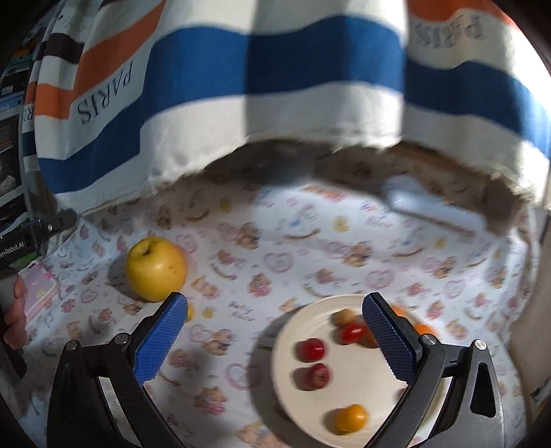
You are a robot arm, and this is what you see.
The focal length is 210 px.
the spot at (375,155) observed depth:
0.293 metres.
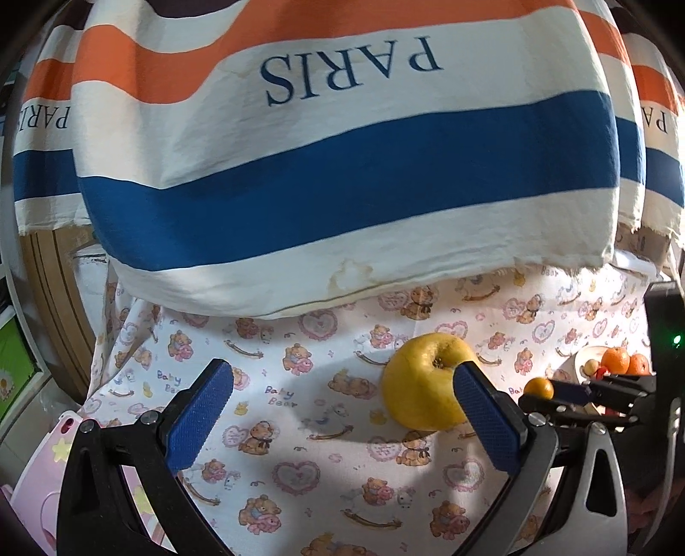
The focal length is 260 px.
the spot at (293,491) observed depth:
0.145 metres.
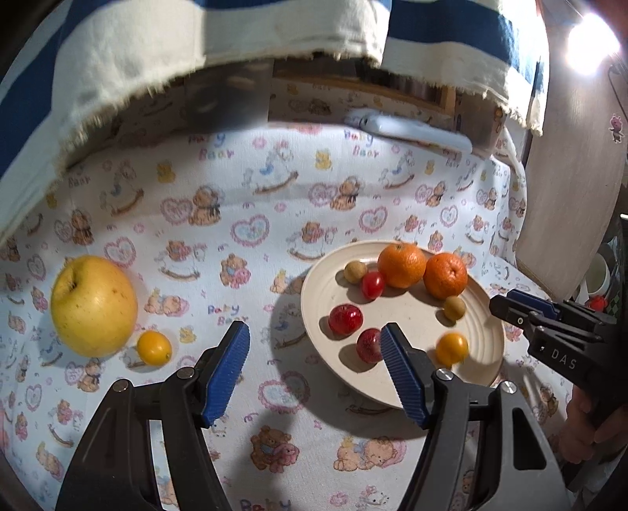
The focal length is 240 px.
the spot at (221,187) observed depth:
0.178 metres.
